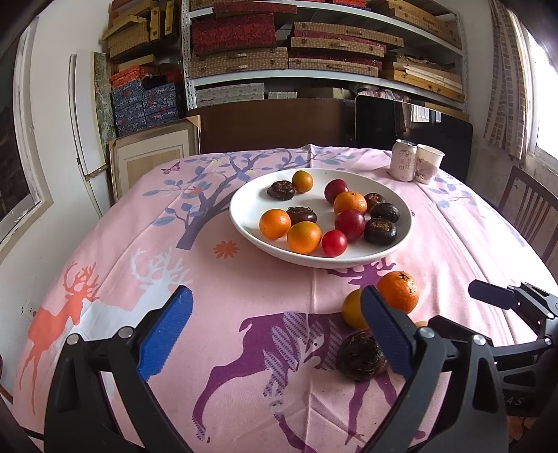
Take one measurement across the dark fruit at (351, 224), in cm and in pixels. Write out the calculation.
Physical size ≈ 3.7 cm
Endpoints: (339, 212), (362, 234)
Size in the image = √((362 - 339)² + (234 - 212)²) = 32 px
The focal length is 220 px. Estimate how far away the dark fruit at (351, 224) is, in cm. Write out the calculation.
Distance = focal length × physical size / size in the image = 220 × 3.7 / 32 = 25.4 cm
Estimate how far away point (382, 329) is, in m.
0.082
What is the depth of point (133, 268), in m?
0.229
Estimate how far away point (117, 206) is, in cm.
36.3
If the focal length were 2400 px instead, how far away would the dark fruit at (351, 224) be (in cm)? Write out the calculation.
Distance = focal length × physical size / size in the image = 2400 × 3.7 / 32 = 277.5 cm
